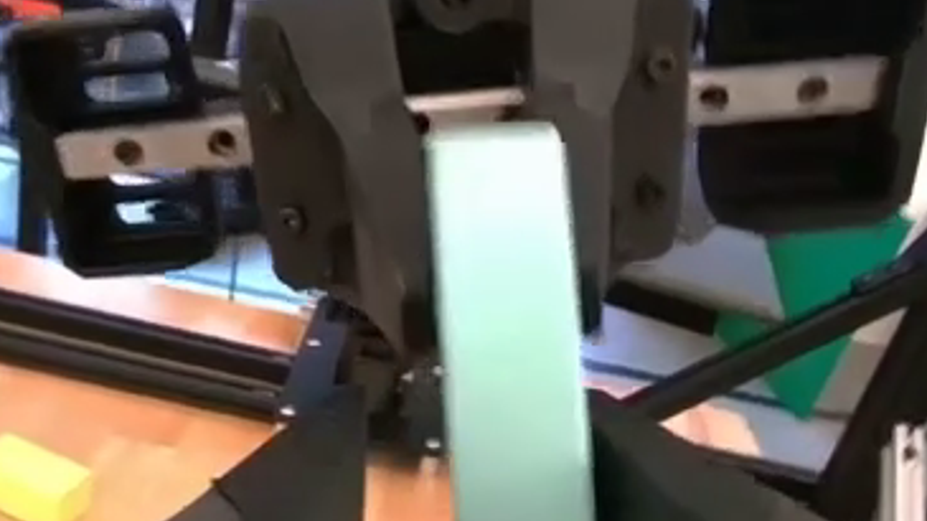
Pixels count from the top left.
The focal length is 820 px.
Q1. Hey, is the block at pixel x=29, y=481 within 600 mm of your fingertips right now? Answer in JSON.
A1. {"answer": true}

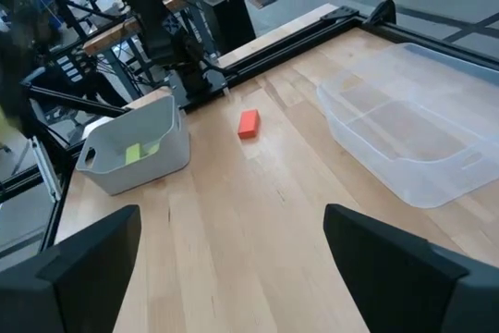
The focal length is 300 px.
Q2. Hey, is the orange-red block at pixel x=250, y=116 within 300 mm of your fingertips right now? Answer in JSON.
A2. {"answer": false}

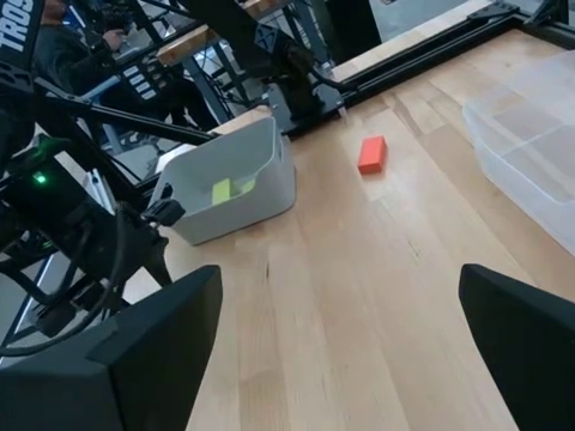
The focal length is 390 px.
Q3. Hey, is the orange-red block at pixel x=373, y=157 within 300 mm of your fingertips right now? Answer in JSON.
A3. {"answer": false}

